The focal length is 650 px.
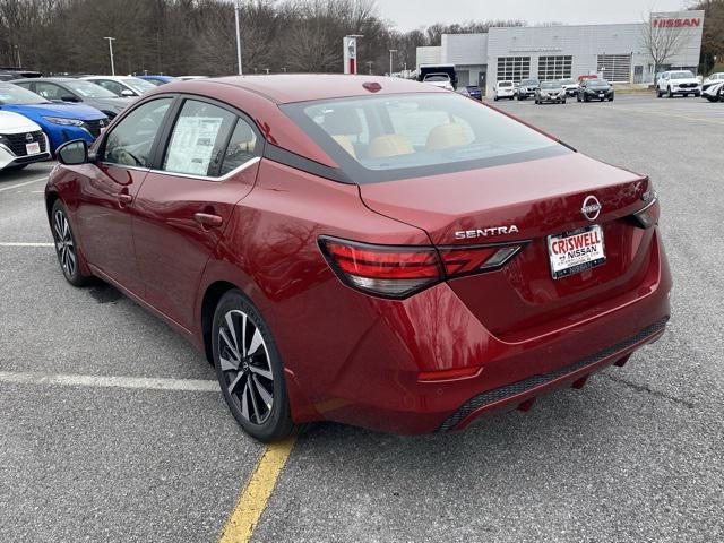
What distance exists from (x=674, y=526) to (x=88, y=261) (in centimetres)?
410

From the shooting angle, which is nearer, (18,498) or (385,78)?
(18,498)

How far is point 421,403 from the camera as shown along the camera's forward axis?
88.5 inches

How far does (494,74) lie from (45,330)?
8157cm

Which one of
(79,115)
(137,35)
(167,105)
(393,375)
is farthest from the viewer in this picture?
(137,35)

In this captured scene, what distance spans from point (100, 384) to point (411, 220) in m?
2.31

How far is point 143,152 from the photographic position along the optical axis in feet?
12.4

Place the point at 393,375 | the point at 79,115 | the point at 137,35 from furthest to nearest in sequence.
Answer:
the point at 137,35 > the point at 79,115 > the point at 393,375

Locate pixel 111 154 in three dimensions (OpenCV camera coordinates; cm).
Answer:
(-163, -76, 420)

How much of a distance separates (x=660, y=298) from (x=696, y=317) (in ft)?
5.58

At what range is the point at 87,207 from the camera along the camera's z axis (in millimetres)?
4430

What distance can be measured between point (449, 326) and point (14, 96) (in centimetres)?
1393

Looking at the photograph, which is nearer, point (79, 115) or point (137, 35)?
point (79, 115)

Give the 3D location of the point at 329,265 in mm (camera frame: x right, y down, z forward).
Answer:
(-116, -22, 2312)

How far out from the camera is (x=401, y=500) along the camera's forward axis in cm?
255

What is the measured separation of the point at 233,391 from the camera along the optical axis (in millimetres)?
3068

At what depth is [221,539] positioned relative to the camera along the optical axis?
2365 mm

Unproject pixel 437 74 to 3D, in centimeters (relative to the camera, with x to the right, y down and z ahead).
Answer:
(556, -1458, 4769)

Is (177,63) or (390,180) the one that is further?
(177,63)

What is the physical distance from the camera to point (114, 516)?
8.22 ft

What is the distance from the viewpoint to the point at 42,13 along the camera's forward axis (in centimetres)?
7375

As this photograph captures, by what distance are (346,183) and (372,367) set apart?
27.7 inches

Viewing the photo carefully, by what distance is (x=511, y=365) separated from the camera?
90.8 inches
